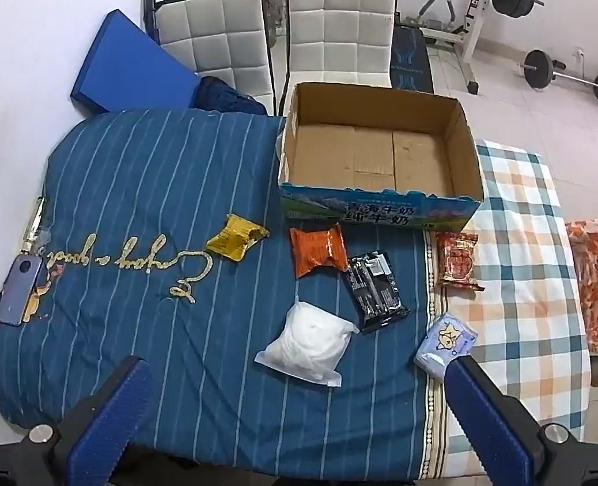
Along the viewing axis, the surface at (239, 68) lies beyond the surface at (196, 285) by fifty-six centimetres.
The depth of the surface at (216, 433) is forty-seven centimetres.
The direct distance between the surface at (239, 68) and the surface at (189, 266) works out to eighty-five centimetres.
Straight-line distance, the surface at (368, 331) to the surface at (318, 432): seventeen centimetres.
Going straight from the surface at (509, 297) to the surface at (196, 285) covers fifty-five centimetres.
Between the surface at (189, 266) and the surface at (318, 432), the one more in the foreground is the surface at (318, 432).
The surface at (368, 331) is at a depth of fifty-four centimetres.
